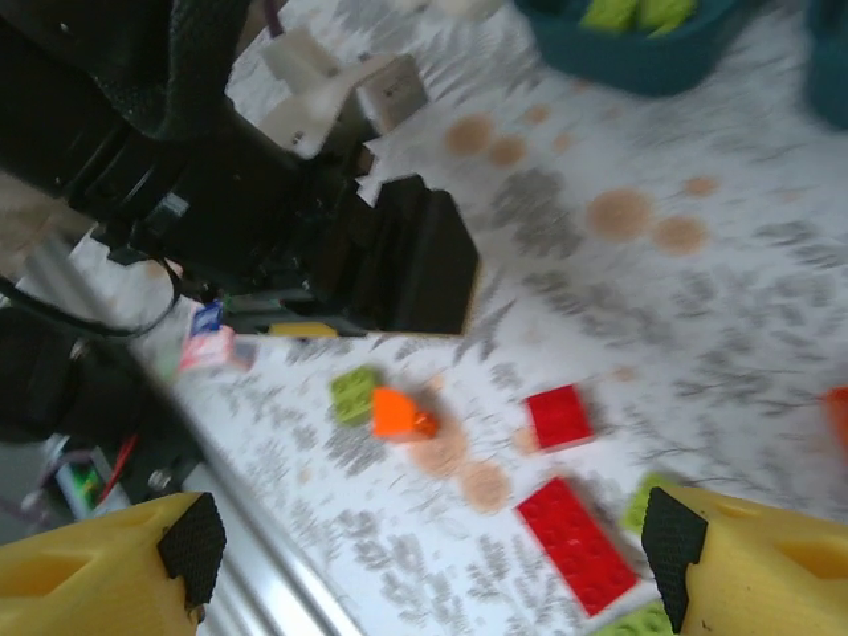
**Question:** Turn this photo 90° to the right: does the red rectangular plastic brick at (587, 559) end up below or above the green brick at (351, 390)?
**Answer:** Below.

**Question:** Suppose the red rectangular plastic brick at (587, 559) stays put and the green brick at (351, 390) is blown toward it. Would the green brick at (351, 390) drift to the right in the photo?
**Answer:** Yes.

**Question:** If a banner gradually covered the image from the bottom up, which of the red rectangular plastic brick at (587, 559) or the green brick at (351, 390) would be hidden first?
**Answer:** The red rectangular plastic brick.

